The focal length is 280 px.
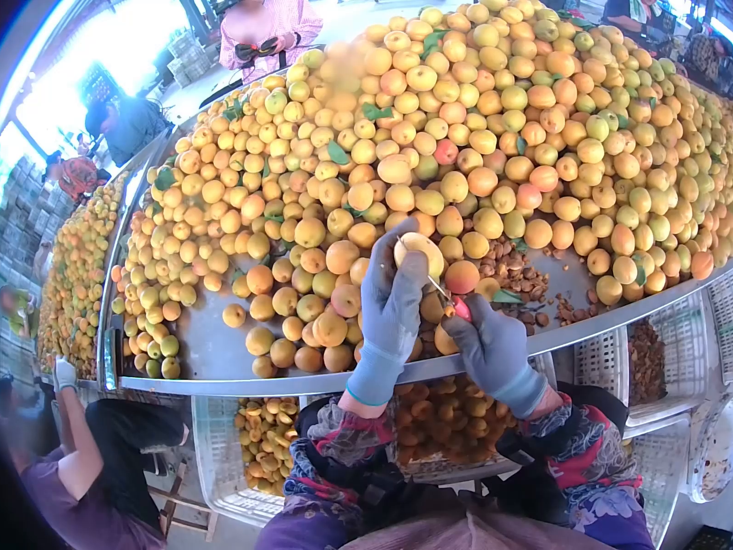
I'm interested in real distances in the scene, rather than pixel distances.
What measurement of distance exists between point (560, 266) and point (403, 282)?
0.33 meters

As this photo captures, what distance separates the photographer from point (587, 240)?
0.35 metres

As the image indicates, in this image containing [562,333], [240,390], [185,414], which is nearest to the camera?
[562,333]

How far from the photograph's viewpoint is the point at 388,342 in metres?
0.24

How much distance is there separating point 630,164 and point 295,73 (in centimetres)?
62.7

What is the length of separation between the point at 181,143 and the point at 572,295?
84.9 centimetres

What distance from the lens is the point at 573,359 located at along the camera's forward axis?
2.108 feet

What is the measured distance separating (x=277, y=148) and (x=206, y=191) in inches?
7.19

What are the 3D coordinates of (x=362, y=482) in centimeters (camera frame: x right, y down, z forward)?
(-1.3, 23.1, 25.3)

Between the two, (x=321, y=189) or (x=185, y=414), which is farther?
(x=185, y=414)

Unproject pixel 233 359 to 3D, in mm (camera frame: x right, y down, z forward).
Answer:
(-252, 153, 467)

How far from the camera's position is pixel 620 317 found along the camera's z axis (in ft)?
0.92

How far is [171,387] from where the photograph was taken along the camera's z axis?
40.9 centimetres

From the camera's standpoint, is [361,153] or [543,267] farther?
[361,153]

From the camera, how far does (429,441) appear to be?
529 mm

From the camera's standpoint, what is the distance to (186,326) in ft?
1.72

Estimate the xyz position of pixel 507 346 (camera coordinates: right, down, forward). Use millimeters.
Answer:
(131, 68, 234)

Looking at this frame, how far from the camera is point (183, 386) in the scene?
0.41 meters

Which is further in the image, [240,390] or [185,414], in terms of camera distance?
[185,414]

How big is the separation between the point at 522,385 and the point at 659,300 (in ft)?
1.10

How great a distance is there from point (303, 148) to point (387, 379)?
1.394 feet

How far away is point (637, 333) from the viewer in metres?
0.55

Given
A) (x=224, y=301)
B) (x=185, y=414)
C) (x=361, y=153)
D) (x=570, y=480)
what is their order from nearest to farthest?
(x=570, y=480)
(x=361, y=153)
(x=224, y=301)
(x=185, y=414)
